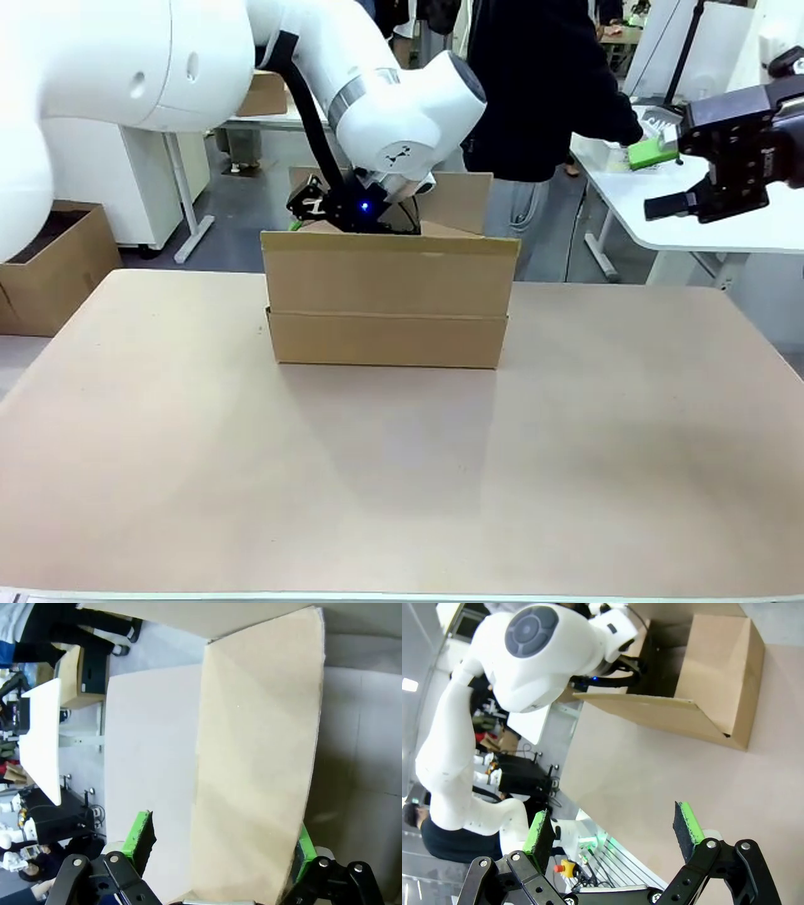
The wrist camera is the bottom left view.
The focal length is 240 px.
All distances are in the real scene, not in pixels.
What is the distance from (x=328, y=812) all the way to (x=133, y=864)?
0.712 ft

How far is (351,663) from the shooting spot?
0.198 m

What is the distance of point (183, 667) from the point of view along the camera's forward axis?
36.1 cm

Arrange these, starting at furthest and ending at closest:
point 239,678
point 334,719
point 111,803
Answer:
1. point 111,803
2. point 334,719
3. point 239,678

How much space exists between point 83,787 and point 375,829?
3.205 m

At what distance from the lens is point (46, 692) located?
113.5 centimetres

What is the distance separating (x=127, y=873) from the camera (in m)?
0.086

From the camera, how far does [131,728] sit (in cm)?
45.6

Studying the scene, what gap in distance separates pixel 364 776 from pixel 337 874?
0.549 ft

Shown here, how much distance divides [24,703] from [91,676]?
2.985ft

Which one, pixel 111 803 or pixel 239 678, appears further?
pixel 111 803

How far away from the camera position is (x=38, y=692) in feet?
4.219

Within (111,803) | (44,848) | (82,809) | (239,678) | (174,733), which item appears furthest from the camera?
(82,809)

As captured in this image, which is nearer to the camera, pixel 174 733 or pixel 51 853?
pixel 174 733

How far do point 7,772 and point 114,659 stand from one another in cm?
476.5

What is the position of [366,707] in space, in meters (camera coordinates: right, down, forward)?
(0.168, -0.049, 0.202)

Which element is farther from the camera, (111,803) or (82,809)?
(82,809)

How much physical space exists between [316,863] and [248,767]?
93mm

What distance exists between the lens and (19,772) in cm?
449.6

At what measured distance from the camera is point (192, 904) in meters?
0.079

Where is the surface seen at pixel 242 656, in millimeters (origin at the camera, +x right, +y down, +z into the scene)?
(31, -72, 168)

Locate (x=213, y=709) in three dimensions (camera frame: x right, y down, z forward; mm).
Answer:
(10, -38, 202)

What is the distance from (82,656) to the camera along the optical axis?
83.78 inches
